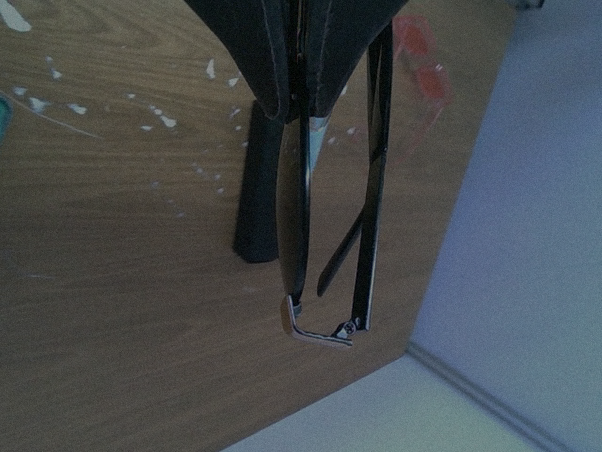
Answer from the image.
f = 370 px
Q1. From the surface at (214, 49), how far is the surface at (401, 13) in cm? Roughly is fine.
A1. 25 centimeters.

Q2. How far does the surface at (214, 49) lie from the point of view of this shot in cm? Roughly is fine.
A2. 31 centimeters.

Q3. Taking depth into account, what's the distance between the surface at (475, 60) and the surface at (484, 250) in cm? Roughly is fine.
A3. 35 centimeters.

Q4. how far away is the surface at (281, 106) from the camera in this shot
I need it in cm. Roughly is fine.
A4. 8 centimeters.

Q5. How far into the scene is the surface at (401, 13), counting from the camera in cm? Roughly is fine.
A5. 44 centimeters.

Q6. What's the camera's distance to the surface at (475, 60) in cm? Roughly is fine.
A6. 58 centimeters.

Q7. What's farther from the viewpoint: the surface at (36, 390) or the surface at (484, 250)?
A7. The surface at (484, 250).

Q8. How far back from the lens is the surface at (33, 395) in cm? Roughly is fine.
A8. 32 centimeters.

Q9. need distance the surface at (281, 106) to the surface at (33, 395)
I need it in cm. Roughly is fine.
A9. 37 centimeters.

